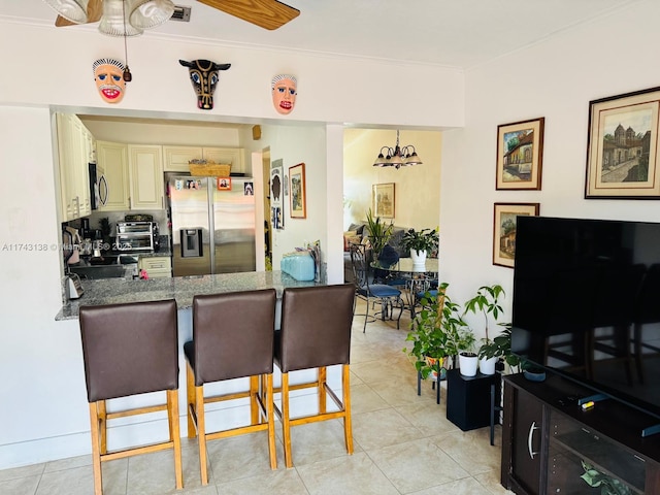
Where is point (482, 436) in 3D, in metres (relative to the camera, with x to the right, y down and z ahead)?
(0.96, 1.20, 2.91)

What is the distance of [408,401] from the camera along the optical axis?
343cm

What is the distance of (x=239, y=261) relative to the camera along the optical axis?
5.65 m

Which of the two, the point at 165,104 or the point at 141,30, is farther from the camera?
the point at 165,104

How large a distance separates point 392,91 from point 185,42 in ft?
4.41

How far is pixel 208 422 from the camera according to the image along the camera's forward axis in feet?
9.84

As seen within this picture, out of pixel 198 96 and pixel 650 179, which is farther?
pixel 198 96

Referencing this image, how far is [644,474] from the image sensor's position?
171cm

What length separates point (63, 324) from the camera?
264 centimetres

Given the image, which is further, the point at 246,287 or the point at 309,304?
the point at 246,287

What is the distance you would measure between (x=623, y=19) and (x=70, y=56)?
109 inches

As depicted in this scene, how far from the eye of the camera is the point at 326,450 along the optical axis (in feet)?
9.12

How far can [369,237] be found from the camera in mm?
6082

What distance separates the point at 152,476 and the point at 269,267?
362 cm

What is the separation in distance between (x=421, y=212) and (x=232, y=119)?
16.1 ft

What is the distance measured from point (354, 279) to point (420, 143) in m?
2.73

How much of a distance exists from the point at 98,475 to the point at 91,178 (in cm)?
274

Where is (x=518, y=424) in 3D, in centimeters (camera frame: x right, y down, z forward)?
(94, 89, 230)

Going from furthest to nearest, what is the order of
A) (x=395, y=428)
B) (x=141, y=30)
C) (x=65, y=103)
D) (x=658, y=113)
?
1. (x=395, y=428)
2. (x=65, y=103)
3. (x=658, y=113)
4. (x=141, y=30)

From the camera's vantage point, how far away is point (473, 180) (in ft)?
10.6

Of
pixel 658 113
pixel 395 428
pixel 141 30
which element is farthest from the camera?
pixel 395 428

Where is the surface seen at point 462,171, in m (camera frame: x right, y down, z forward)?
(0.96, -0.55, 3.34)

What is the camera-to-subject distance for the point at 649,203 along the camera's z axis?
210 cm
